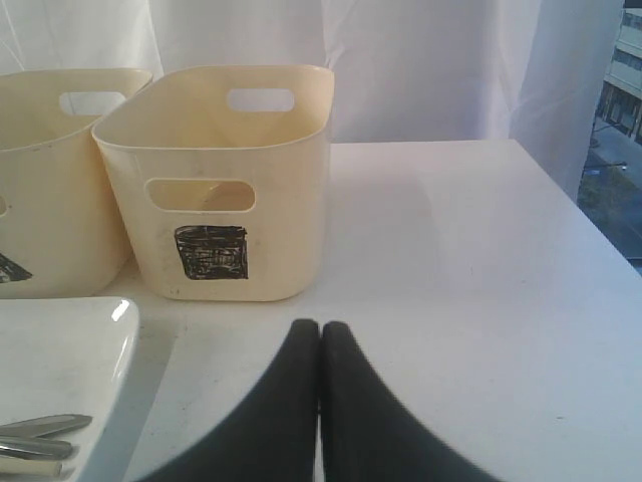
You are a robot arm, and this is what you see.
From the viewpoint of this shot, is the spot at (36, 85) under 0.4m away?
No.
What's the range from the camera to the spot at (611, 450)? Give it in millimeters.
299mm.
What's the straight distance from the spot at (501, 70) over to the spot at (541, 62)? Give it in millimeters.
53mm.
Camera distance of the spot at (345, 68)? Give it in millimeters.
731mm.
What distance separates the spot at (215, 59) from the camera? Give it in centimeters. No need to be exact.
73cm.
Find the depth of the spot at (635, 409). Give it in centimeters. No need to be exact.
32cm.
